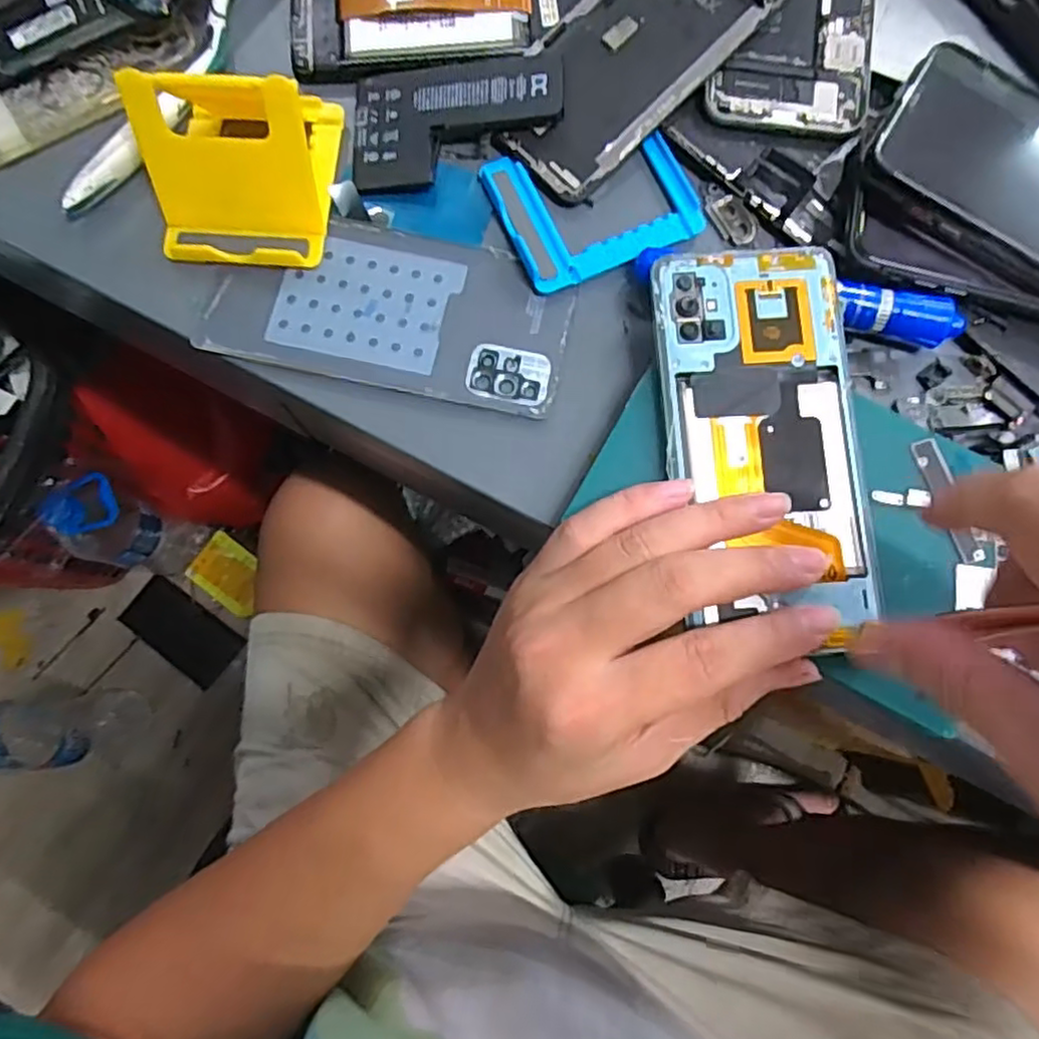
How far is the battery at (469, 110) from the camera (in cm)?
30.3
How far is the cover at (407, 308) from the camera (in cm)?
29.4
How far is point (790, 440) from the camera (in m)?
0.259
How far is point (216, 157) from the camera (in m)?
0.256
